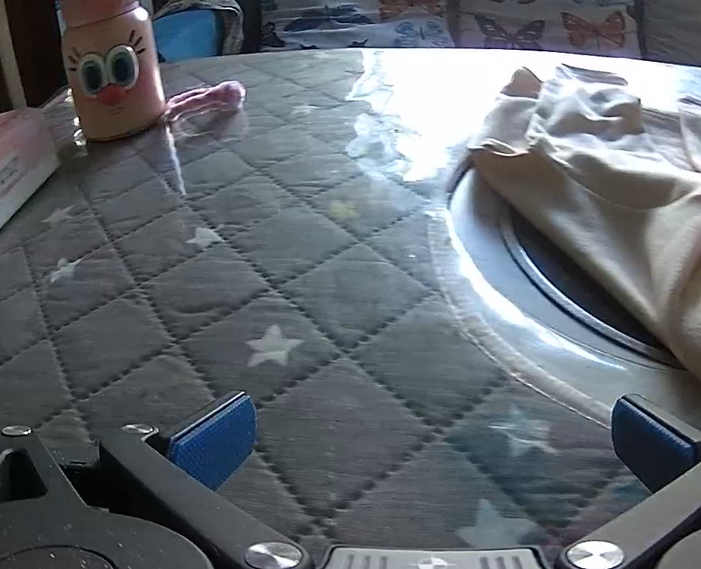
Estimate the distance that separates the point at (463, 43) and the desk at (148, 262). Answer in inches. Tell me briefly.
About 62.2 inches.
What is the depth value of the desk at (148, 262), in inches? Answer in a sentence.
Its depth is about 11.3 inches.
Is it the case that the point at (459, 110) lies farther from the camera than the point at (463, 43)?
No
